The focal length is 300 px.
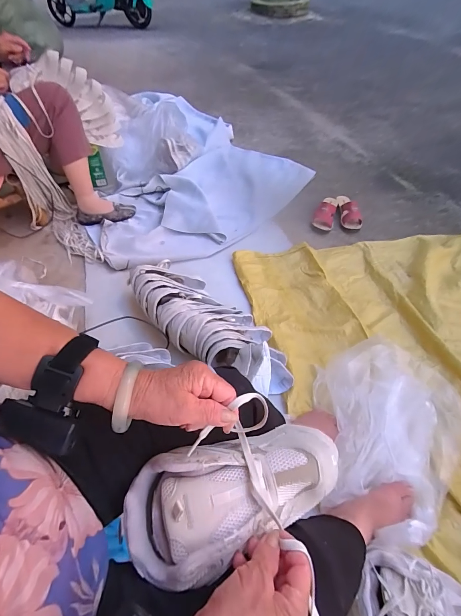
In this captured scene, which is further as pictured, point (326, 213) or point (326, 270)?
point (326, 213)

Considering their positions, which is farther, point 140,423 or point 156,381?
point 140,423

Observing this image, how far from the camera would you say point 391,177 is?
1.601 m

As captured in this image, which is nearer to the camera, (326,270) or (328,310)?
(328,310)

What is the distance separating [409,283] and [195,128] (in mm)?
1525

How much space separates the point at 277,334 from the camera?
889 mm

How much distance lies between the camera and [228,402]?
303 millimetres

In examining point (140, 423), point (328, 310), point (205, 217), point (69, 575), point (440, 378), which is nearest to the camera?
point (69, 575)

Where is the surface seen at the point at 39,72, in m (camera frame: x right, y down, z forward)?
(-0.630, -0.776, 0.995)

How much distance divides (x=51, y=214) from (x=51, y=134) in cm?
32.0

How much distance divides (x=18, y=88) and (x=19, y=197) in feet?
1.131

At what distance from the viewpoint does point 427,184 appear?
1586 mm

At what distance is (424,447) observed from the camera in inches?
25.46

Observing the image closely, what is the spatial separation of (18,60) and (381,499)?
1671 mm

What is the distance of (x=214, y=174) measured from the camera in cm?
137.4

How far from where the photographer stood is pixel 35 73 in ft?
3.260

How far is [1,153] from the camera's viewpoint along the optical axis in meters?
0.965

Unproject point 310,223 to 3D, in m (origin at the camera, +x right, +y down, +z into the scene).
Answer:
(0.334, -0.356, 1.264)

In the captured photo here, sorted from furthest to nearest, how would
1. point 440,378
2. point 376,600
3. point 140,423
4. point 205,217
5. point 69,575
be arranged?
point 205,217 > point 440,378 > point 376,600 > point 140,423 > point 69,575

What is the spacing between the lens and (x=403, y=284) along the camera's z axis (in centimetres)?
103.9

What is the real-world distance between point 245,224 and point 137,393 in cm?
107.3

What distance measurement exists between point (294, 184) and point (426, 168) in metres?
0.829

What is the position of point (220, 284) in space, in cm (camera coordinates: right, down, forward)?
(-3.5, -8.0, 103.1)
